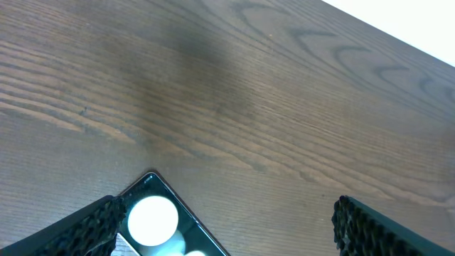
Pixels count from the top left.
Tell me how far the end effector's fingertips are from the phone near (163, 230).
about 209 millimetres
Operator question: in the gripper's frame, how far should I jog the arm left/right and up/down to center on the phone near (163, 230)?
left 76 millimetres, down 155 millimetres
